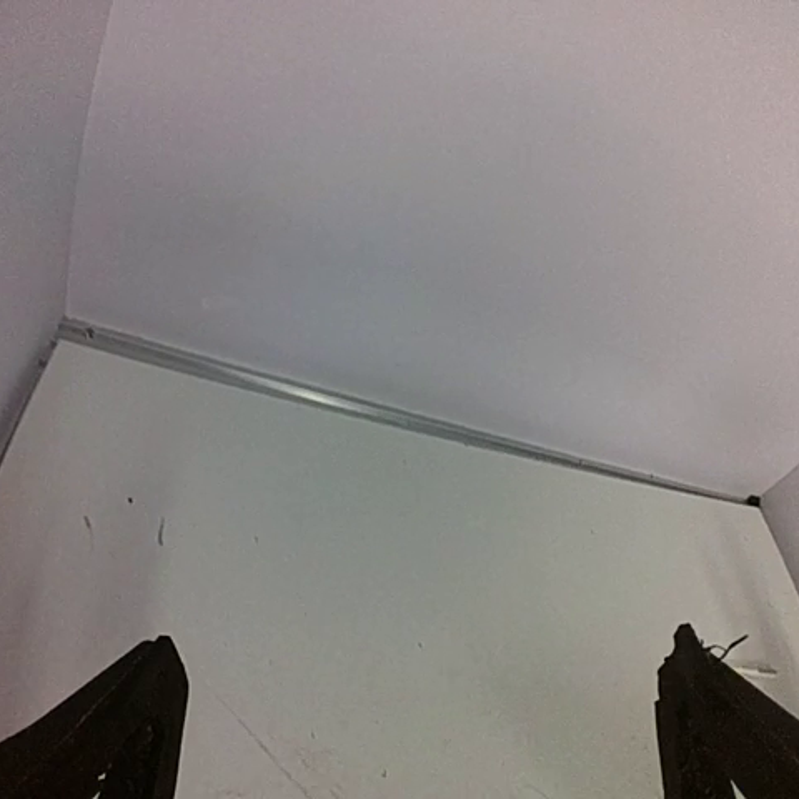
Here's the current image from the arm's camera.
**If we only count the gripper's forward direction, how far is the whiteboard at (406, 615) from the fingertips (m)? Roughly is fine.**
0.28 m.

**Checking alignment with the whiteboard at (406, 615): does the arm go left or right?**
Left.

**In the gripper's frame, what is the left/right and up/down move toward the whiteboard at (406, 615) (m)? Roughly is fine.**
Left by 0.02 m; down by 0.30 m.

